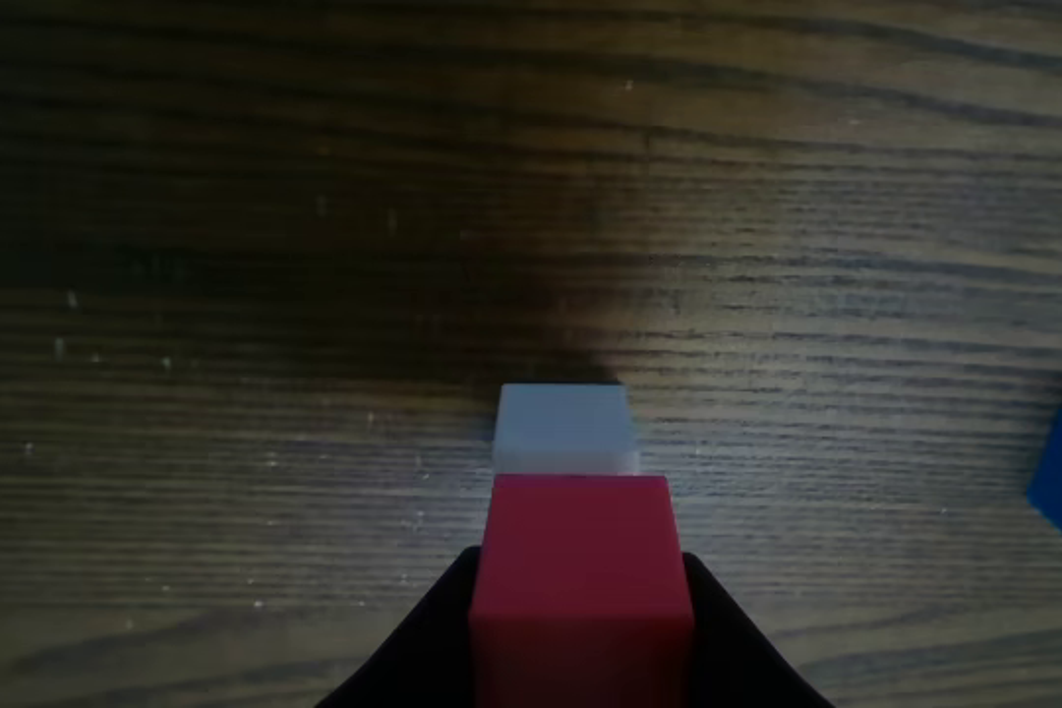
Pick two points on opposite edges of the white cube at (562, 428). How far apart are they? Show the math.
Physical size ≈ 2.5 cm
Edge pixels: (496, 428), (636, 428)
Apparent size = 636 - 496 = 140 px
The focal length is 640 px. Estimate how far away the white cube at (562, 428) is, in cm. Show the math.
Depth = focal length × physical size / apparent size = 640 × 2.5 / 140 = 11.4 cm
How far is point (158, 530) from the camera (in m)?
0.146
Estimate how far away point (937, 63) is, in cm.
11.3
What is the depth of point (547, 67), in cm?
11.1
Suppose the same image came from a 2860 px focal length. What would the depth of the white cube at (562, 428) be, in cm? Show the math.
Depth = focal length × physical size / apparent size = 2860 × 2.5 / 140 = 51.1 cm
